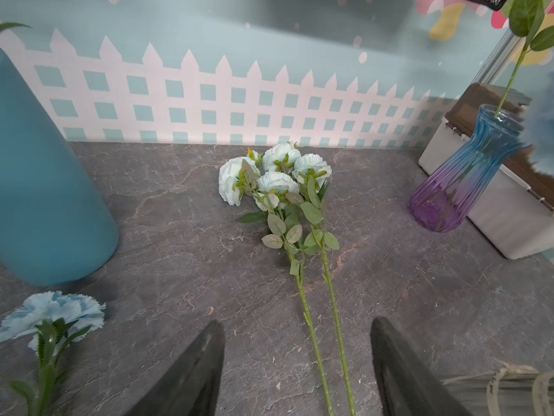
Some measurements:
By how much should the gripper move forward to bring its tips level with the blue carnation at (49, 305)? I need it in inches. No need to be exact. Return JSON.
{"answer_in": 3}
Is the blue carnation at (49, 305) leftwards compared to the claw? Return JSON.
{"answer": true}
